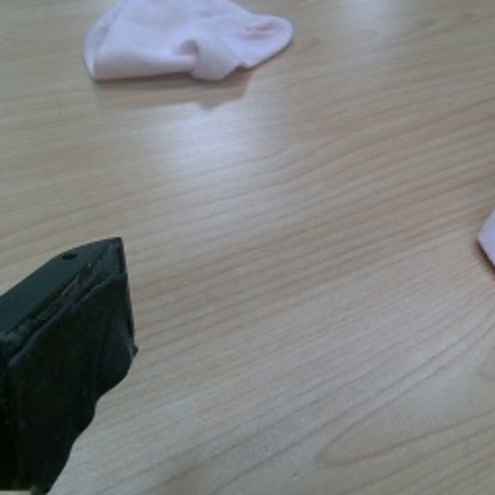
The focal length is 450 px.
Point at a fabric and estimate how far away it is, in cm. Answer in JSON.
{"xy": [203, 38], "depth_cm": 23.7}
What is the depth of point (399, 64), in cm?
27.2
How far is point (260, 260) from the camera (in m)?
0.169
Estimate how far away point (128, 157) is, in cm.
20.2
